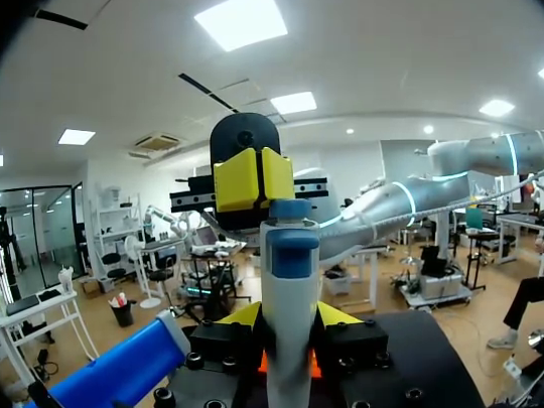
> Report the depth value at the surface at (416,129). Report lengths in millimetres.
Estimated at 3599 millimetres.
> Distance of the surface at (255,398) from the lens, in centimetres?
I'd say 31.4 centimetres.
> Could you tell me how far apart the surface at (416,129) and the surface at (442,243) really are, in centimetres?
The distance is about 300.0 centimetres.
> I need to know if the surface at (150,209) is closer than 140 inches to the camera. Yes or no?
yes
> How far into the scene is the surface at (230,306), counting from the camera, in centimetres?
It's 230.3 centimetres away.
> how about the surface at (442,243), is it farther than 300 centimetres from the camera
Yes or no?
no
